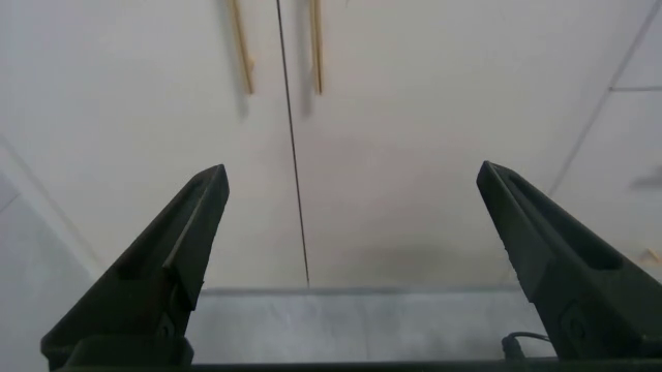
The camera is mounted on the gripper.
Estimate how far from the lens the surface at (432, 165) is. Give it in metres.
about 0.512 metres
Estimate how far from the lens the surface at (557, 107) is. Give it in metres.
about 0.449 metres
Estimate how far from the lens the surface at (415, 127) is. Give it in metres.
about 0.465 metres
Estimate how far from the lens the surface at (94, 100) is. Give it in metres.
about 0.422 metres
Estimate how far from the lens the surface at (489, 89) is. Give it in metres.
about 0.427 metres
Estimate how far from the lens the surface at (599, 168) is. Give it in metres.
about 0.525 metres
